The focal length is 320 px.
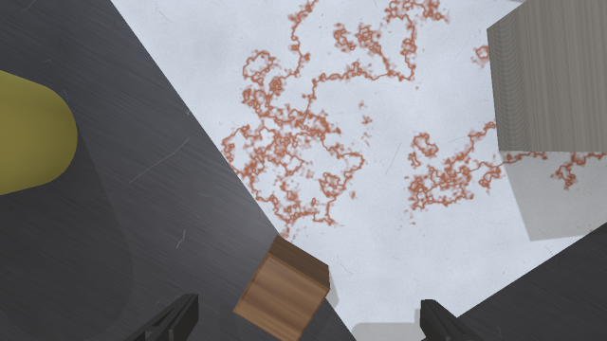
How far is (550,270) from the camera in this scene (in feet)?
0.53

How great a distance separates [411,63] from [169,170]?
0.437 ft

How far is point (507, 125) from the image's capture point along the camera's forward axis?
0.15 meters

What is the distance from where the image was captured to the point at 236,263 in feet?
0.56

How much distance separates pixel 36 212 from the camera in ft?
0.57

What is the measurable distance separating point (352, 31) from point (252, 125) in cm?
6.7

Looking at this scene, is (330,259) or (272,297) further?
(330,259)

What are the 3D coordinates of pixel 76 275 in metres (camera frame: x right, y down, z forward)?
(-0.123, 0.057, 0.174)

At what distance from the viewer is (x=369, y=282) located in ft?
0.54

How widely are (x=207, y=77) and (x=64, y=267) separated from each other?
0.13m

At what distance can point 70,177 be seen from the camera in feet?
0.56

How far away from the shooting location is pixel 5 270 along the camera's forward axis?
17.6 cm

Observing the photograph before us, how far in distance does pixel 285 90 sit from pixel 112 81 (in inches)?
3.54

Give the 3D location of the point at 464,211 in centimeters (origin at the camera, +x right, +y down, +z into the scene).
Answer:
(8.0, 2.0, 16.0)

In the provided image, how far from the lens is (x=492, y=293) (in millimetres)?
162

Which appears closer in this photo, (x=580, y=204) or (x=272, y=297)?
(x=272, y=297)
